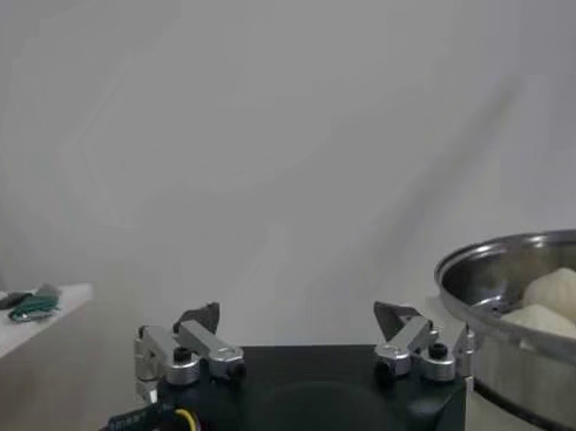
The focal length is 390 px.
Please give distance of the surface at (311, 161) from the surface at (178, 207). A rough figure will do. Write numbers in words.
Nine inches.
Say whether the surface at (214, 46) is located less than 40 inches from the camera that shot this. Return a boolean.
True
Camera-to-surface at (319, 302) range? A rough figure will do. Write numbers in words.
Twenty-seven inches.
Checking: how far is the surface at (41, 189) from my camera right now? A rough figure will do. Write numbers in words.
Twenty-six inches.
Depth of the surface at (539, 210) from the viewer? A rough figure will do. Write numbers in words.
Twenty-five inches.
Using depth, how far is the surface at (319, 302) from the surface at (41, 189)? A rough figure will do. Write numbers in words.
Twenty-one inches.
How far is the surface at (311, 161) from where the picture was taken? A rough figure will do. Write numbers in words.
Twenty-five inches.
